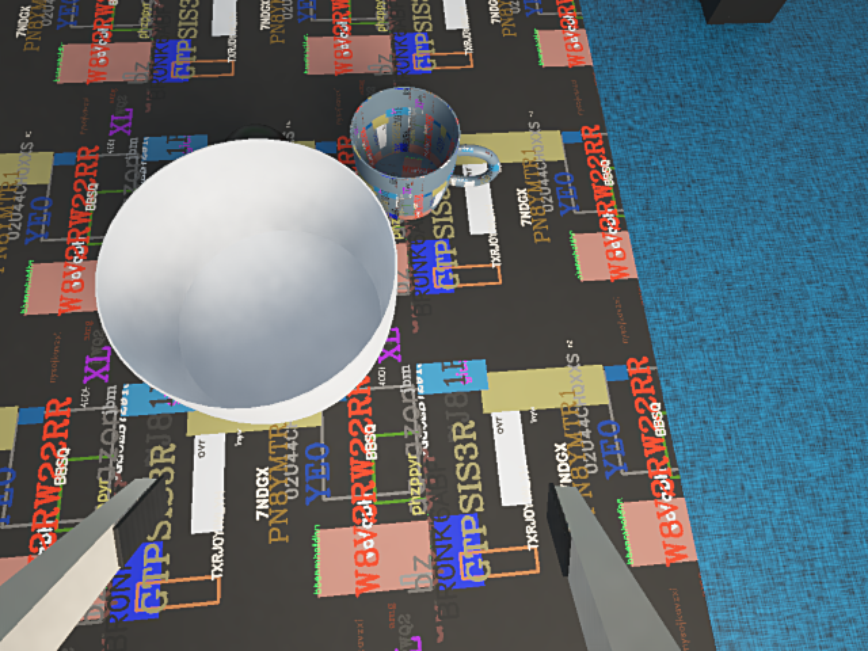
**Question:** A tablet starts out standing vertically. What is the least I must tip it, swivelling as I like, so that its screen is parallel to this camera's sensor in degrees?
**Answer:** roughly 71°

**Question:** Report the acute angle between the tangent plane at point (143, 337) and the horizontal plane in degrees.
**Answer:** roughly 83°

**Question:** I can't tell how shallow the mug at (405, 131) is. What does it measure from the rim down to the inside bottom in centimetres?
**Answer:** roughly 7.9 cm

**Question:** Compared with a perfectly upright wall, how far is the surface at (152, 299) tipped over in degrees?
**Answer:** roughly 10°

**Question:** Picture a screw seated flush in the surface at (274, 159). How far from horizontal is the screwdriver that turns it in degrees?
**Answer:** roughly 1°

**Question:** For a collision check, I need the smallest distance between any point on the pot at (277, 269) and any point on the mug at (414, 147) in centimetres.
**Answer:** roughly 2.9 cm

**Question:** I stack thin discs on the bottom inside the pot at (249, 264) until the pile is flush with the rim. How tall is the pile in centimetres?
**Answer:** roughly 11.3 cm

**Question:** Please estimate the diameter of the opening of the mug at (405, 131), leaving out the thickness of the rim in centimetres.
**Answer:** roughly 8.8 cm

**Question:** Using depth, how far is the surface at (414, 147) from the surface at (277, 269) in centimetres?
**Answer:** roughly 17.6 cm

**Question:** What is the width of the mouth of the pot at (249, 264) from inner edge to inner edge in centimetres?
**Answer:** roughly 19.8 cm

